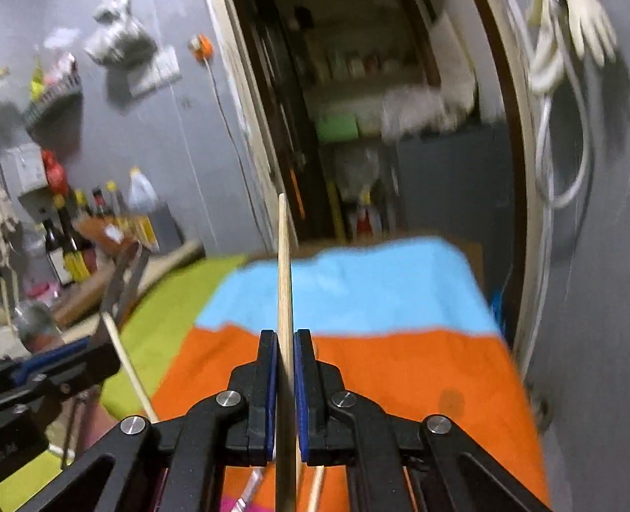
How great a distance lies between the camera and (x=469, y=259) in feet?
1.440

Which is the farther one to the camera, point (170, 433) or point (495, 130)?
point (495, 130)

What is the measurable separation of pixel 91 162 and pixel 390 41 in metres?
1.787

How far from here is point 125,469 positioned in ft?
0.147

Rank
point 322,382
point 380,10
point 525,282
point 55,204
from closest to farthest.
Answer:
point 322,382, point 55,204, point 525,282, point 380,10

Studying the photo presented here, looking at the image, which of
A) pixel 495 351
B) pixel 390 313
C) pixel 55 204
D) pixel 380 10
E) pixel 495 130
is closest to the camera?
pixel 495 351

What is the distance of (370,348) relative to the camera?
0.281 m

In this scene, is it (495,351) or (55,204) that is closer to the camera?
(495,351)

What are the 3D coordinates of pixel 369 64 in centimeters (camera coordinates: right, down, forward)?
(37.3, -119.7, 165.1)

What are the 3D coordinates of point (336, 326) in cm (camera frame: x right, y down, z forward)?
(2.3, 7.5, 32.4)

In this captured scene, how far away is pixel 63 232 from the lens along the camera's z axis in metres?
0.659

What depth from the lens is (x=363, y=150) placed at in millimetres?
1830

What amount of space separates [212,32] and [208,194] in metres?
0.439

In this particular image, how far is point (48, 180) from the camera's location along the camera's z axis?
0.705 m

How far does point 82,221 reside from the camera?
25.21 inches

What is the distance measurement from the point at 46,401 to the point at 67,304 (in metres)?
0.588

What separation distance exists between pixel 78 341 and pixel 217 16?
799 millimetres

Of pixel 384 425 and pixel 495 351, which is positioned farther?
pixel 495 351

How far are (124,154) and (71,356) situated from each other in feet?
2.791

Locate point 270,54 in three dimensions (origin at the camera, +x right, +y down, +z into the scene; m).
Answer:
(-0.192, -0.984, 1.264)

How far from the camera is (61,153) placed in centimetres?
76.6

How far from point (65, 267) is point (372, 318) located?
0.874m

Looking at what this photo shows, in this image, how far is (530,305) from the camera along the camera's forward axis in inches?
30.47
